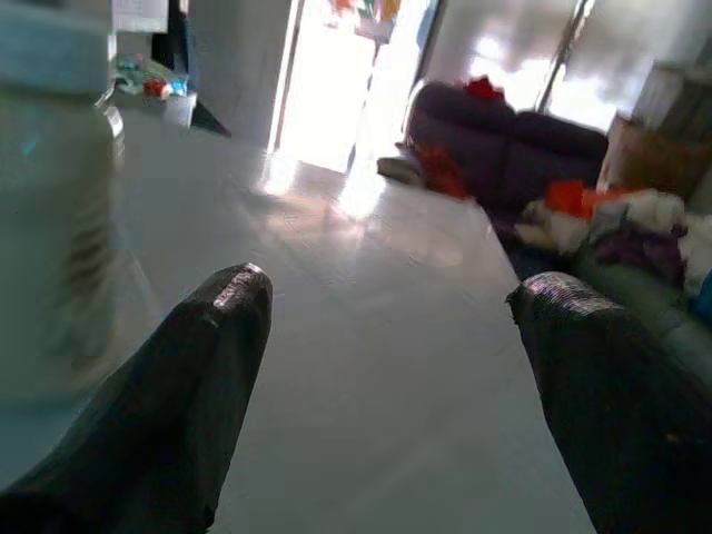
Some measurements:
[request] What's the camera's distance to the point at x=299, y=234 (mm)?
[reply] Approximately 413 mm.
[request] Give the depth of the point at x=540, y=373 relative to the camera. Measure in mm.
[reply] Roughly 91 mm.
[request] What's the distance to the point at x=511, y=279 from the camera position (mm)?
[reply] The point at x=511, y=279 sits about 463 mm away.
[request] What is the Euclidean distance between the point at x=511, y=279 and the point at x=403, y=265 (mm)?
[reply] approx 130 mm
